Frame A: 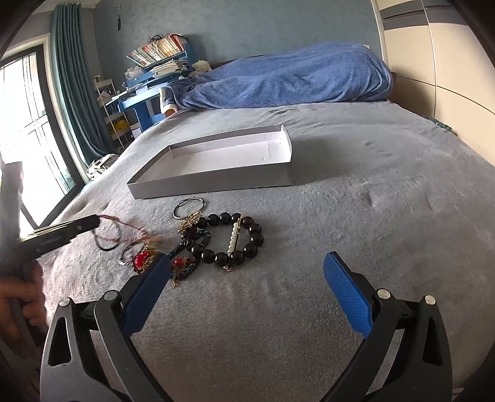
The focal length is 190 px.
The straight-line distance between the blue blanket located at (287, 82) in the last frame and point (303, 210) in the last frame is nine hundred twenty-nine millimetres.
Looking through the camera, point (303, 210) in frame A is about two hundred twenty-three millimetres away.
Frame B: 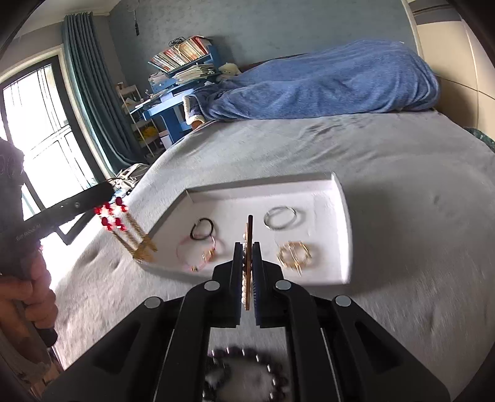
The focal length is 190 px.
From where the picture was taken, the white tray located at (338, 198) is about two hundred forty millimetres away.
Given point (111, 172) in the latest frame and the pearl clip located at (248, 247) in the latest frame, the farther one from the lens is point (111, 172) in the latest frame.
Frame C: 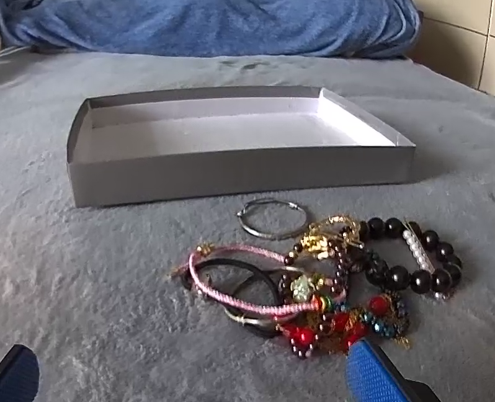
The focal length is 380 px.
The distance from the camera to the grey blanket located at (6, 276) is one hundred ninety millimetres.
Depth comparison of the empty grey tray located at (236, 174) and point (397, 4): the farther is point (397, 4).
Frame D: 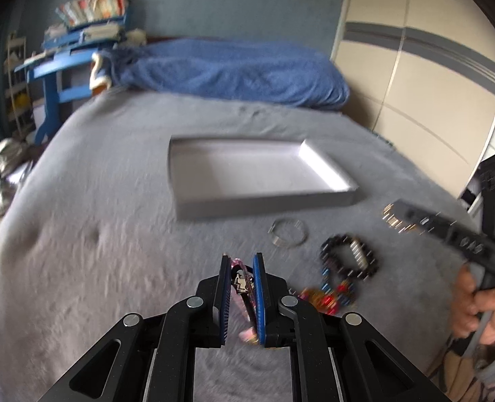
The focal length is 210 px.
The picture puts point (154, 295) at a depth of one hundred sixty-seven millimetres.
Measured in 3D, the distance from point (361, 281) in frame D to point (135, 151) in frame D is four hundred forty-two millimetres.
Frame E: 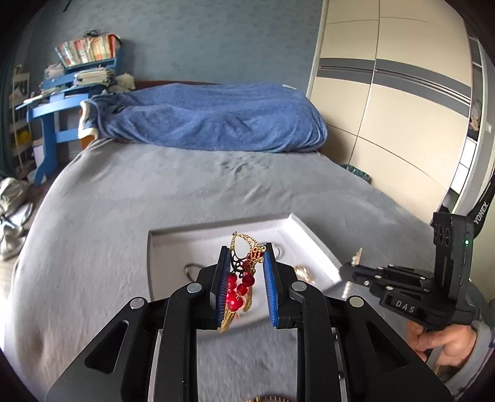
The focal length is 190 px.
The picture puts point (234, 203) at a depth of four hundred eighty-seven millimetres.
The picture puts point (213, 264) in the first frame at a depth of one hundred eighty-four millimetres.
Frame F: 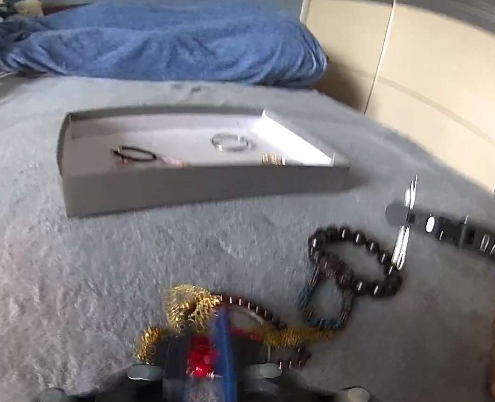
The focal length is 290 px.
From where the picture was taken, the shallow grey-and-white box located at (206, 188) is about two hundred thirty-four millimetres away.
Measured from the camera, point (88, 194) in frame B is one hundred twenty-five millimetres away.
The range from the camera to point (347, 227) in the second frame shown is one hundred eighty-nine millimetres.
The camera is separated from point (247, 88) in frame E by one thousand one hundred twenty-nine millimetres.
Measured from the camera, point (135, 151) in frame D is three hundred sixty-five millimetres away.
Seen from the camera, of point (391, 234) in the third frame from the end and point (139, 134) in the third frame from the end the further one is point (139, 134) in the third frame from the end.
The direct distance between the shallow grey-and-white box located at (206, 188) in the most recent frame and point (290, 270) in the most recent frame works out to ninety-six millimetres.
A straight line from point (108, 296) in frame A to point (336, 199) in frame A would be two hundred forty-eight millimetres long.
